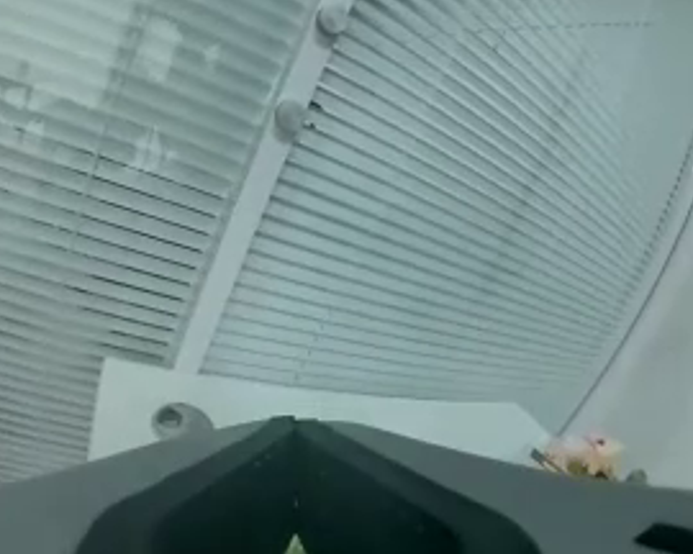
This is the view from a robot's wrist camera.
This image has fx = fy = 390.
Taking depth into account, what's the distance between pixel (363,47) and pixel (470,39)? Round it. Reply in plain English. -> The actual distance between pixel (363,47) and pixel (470,39) is close to 16 centimeters.
Give the depth of pixel (127,360) relative to the camera. Round it. Reply in plain English. -> The camera is separated from pixel (127,360) by 42 centimeters.
From where this photo was taken, how far away is pixel (470,39)? Round it. Reply in plain English. -> The camera sees pixel (470,39) at a depth of 44 centimeters.
Distance of pixel (601,462) from the lens? Round it. Reply in plain English. -> Pixel (601,462) is at a depth of 57 centimeters.
